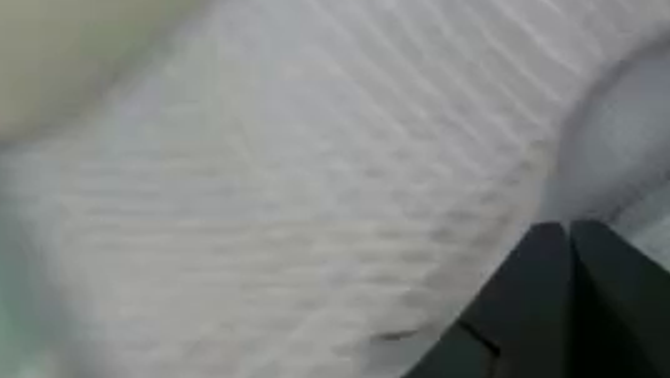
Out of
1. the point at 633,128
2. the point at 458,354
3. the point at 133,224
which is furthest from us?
the point at 133,224

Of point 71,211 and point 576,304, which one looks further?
point 71,211

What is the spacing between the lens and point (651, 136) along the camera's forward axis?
6.61 inches

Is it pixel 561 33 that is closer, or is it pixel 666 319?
pixel 666 319

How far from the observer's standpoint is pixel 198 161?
190mm

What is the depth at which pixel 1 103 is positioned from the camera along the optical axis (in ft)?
0.790

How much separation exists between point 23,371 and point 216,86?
0.088 metres

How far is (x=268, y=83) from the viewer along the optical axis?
7.61 inches

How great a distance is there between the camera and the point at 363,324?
16.8 centimetres

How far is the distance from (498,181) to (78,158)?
97 millimetres

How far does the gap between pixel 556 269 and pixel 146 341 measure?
11.9cm

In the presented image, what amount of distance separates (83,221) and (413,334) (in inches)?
3.20

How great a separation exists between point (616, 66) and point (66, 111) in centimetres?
14.9

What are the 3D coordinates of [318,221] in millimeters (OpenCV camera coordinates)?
(-3, 7, 178)

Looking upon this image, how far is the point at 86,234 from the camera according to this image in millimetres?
196

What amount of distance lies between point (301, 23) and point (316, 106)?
22 millimetres

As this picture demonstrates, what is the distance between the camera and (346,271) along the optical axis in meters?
0.174

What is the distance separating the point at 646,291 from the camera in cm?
7.9

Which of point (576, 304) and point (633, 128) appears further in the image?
point (633, 128)

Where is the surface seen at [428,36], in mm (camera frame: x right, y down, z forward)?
(22, -36, 188)

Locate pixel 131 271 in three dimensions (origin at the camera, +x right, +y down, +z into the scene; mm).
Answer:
(-43, 17, 190)

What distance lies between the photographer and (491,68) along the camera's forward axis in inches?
7.17

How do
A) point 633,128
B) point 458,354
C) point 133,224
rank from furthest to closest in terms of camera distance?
point 133,224
point 633,128
point 458,354
